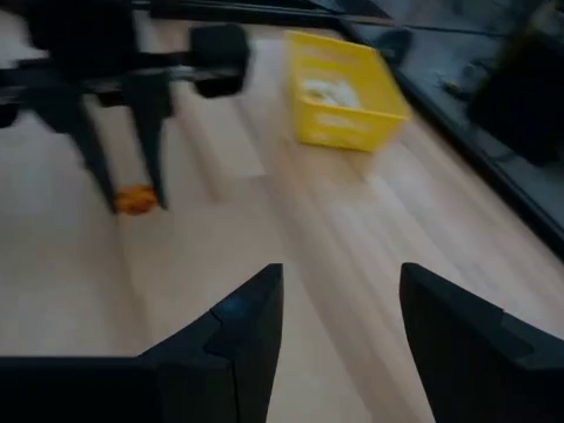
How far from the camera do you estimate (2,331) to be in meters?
0.22

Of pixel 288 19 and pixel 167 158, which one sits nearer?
pixel 167 158

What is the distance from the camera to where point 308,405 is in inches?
8.90

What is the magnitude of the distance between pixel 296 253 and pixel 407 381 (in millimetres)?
120

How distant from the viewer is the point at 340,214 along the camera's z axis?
34.4 cm

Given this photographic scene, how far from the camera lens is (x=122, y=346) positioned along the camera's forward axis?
227mm

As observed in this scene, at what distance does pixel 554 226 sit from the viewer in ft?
1.24

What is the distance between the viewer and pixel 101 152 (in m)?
0.23

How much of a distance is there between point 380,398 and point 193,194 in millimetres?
206

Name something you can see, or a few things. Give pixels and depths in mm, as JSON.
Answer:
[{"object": "trinket", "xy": [136, 201], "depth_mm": 234}]

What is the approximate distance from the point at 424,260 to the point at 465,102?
246.1 cm

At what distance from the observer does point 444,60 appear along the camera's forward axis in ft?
9.13

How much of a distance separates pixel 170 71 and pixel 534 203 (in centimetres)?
38.5

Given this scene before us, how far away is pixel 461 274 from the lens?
32.6cm

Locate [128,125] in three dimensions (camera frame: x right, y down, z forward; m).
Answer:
(-0.140, -0.079, 0.358)

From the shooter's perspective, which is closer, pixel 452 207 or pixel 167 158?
pixel 167 158

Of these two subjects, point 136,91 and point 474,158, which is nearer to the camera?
point 136,91

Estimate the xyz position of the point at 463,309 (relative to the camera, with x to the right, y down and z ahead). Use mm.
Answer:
(36, 19, 73)
